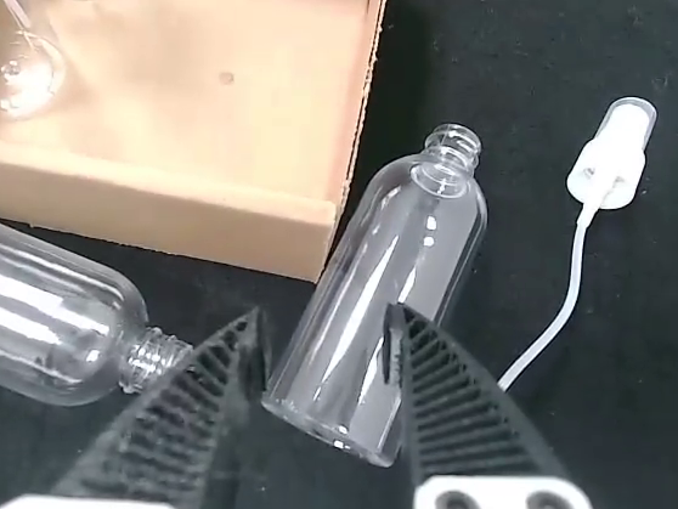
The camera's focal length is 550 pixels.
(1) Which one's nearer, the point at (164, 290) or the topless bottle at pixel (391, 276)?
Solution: topless bottle at pixel (391, 276)
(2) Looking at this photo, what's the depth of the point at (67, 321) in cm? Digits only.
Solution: 15.5
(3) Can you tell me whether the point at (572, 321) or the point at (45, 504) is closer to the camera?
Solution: point at (45, 504)
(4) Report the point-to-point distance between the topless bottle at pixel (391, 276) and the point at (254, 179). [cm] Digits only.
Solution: 7.2
